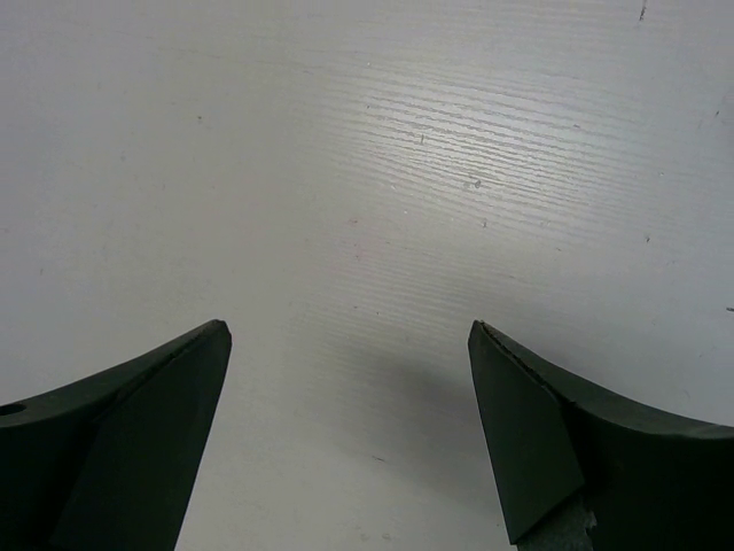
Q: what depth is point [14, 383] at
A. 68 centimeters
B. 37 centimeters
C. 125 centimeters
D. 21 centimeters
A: B
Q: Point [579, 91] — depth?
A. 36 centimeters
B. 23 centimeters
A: B
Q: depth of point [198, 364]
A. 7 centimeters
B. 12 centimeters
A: B
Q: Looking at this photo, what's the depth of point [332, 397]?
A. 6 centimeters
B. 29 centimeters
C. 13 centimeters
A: B
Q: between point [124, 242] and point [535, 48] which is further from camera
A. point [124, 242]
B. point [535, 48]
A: A
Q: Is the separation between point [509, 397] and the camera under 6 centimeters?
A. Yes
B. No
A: B
